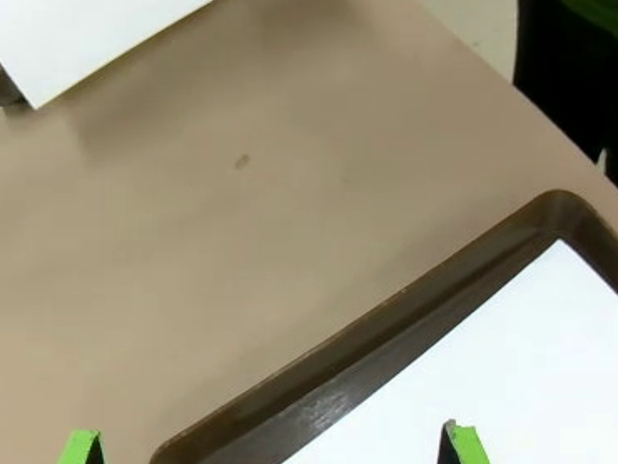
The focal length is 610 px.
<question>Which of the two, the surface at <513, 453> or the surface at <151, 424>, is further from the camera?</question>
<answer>The surface at <151, 424>, it's more distant.</answer>
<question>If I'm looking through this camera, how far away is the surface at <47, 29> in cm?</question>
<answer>Its depth is about 45.6 cm.</answer>
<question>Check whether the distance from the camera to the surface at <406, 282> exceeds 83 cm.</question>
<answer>no</answer>
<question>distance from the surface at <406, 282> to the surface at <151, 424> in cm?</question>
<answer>approx 23.0 cm</answer>
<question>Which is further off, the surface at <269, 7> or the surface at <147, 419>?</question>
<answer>I think the surface at <269, 7>.</answer>
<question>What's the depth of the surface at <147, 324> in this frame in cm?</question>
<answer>It's about 49.0 cm away.</answer>
